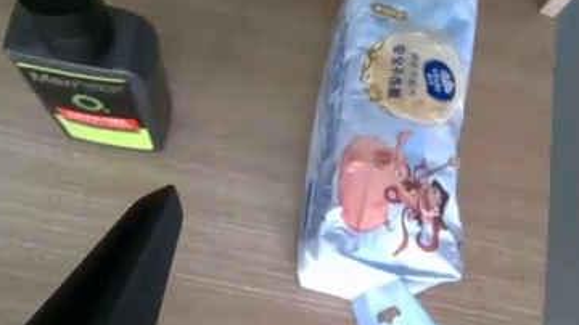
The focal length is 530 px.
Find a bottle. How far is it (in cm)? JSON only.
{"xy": [81, 44], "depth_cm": 24.2}
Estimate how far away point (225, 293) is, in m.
0.334
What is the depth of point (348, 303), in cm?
34.8
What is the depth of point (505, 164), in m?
0.399
